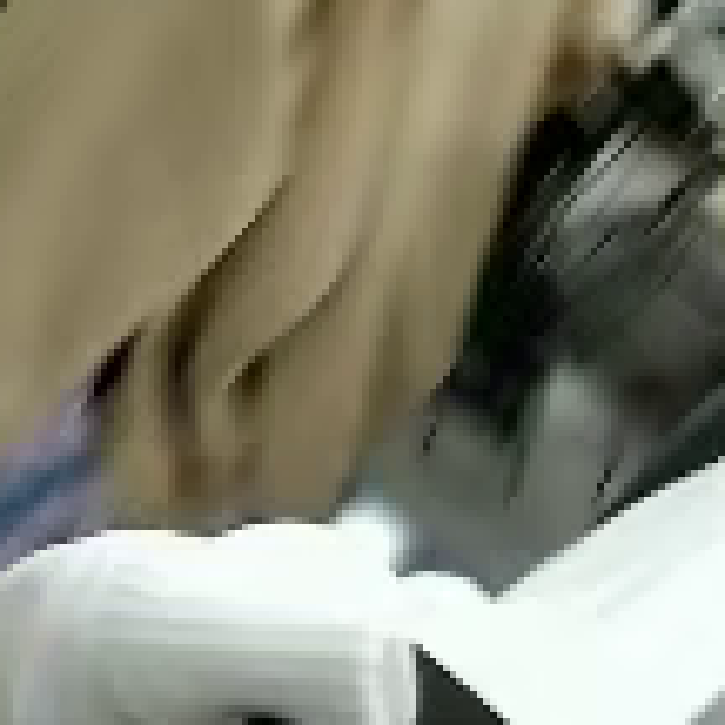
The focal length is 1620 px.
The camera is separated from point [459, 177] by 100 cm.
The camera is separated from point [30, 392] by 87 cm.
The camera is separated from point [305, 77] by 80 cm.
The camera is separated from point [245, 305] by 85 cm.
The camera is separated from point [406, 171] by 88 cm.
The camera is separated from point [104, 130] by 79 cm.
